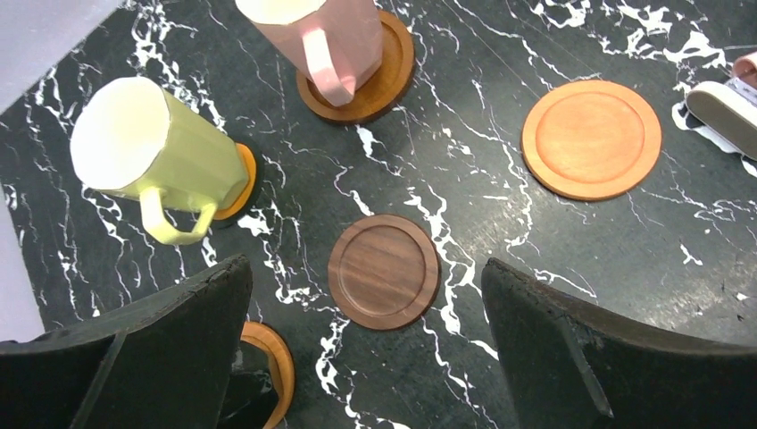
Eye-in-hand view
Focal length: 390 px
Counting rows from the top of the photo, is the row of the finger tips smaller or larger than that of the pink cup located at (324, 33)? larger
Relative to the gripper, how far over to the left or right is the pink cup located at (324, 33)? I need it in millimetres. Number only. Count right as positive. -27
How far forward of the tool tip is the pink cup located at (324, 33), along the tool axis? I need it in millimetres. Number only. 158
